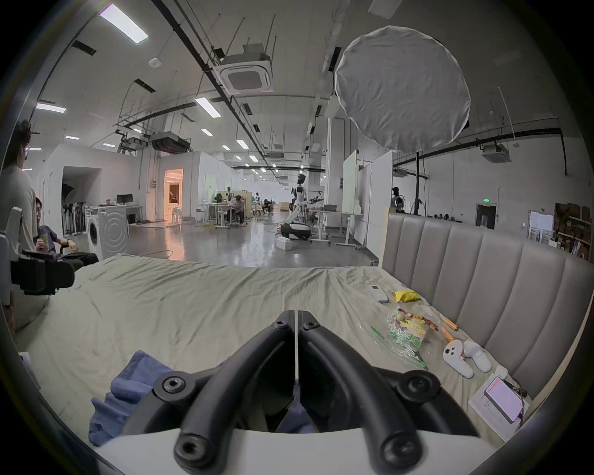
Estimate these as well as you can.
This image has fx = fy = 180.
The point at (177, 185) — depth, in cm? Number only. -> 618.6
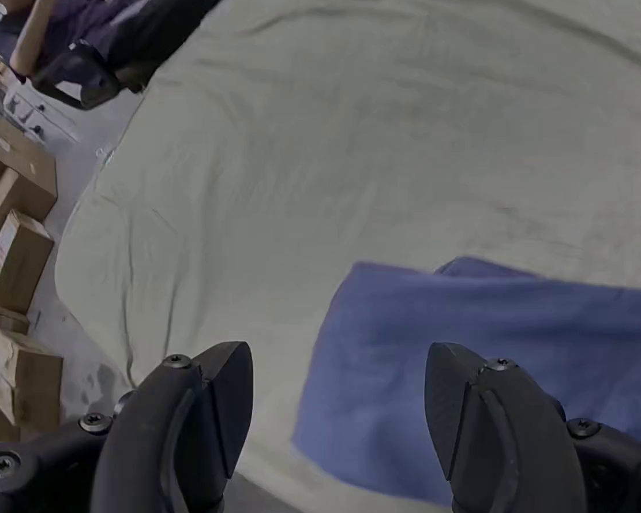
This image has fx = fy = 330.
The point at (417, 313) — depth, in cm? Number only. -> 22.8
